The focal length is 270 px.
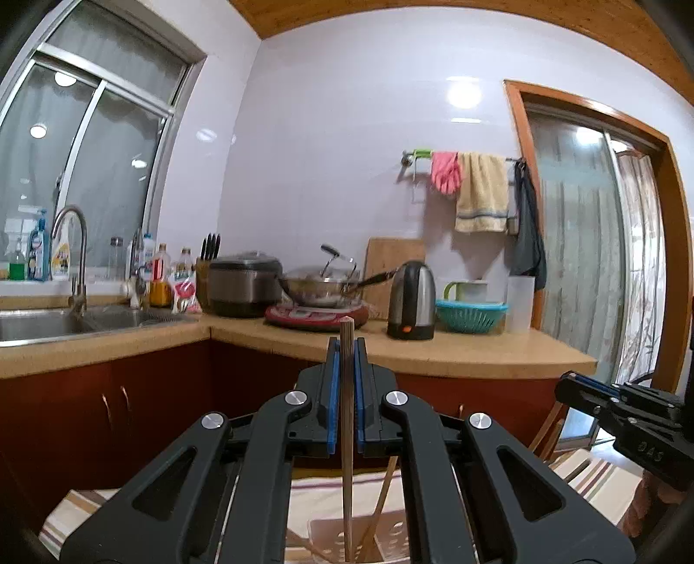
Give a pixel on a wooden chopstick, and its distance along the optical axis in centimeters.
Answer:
[347, 416], 11.2 centimeters

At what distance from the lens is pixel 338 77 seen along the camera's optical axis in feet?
4.156

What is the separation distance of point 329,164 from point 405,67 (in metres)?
0.771

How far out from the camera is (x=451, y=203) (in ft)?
3.594

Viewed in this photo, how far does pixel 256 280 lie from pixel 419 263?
1.869 feet

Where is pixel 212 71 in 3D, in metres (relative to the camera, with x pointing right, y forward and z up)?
(-0.866, 1.148, 1.335)

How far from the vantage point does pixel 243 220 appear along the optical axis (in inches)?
56.12

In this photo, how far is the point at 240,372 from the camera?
742 mm

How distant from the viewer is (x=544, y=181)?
3.797 feet

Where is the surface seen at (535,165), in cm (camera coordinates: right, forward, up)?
(88.0, 93.9, 53.8)

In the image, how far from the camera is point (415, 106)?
113.7 cm

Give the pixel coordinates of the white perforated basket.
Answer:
(391,532)

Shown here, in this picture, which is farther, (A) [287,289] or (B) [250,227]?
(B) [250,227]

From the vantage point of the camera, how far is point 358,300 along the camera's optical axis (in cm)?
100.8

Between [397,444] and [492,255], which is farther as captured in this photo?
[492,255]

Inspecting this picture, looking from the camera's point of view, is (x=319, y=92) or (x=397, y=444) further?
(x=319, y=92)

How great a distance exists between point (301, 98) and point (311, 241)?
0.916 metres

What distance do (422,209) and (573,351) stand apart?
85.1 centimetres

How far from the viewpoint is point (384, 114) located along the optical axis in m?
1.186
